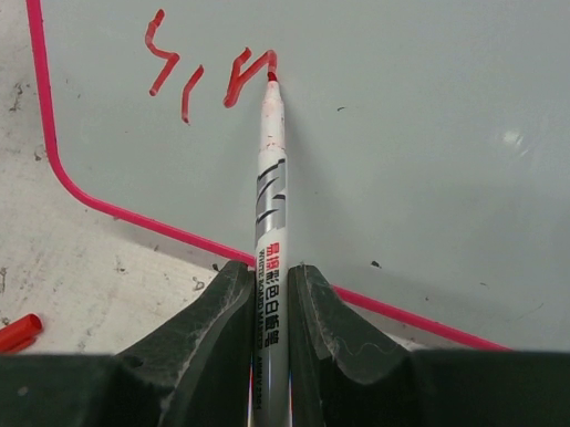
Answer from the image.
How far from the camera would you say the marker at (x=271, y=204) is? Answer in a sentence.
Measured from the camera, the marker at (x=271, y=204) is 14.8 centimeters away.
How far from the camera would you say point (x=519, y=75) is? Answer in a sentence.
Measured from the camera, point (x=519, y=75) is 14.5 centimeters away.
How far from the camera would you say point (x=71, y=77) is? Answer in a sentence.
Measured from the camera, point (x=71, y=77) is 19.5 centimeters away.
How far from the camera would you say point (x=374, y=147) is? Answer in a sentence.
Measured from the camera, point (x=374, y=147) is 17.1 centimeters away.
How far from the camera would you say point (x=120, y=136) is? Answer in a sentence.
Measured from the camera, point (x=120, y=136) is 20.3 centimeters away.
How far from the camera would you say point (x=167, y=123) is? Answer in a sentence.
Measured from the camera, point (x=167, y=123) is 19.2 centimeters away.
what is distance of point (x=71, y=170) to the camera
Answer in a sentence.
In this image, the depth of point (x=71, y=170) is roughly 22.2 centimeters.
